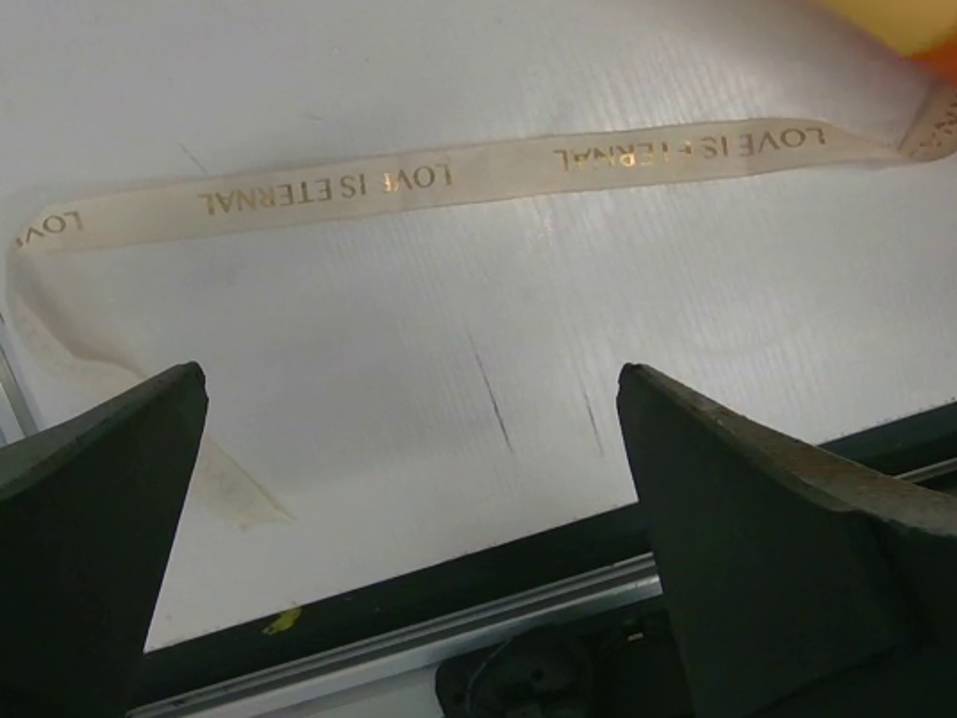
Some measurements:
Q1. How far should I advance the hand so its fingertips are level with the cream ribbon?
A1. roughly 6.4 in

Q2. My fingers vs the cream ribbon: how far apart, left to right?
A2. right 5.0 in

